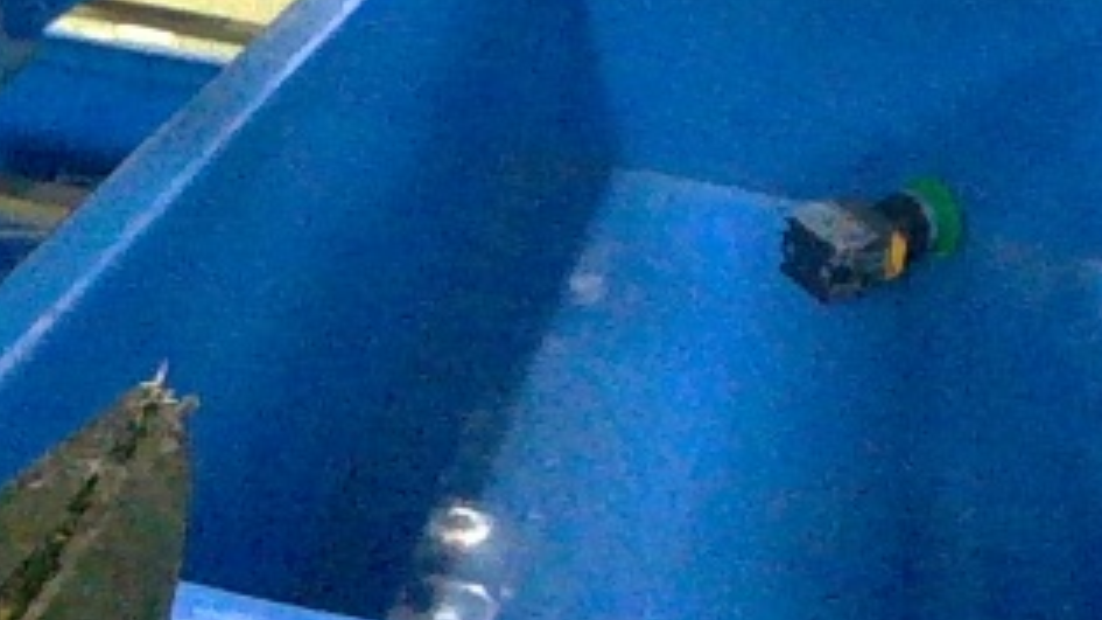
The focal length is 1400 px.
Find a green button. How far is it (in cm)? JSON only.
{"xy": [872, 239], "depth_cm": 60.3}
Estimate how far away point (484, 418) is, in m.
0.515
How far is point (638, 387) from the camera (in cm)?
54.1
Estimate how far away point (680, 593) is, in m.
0.453
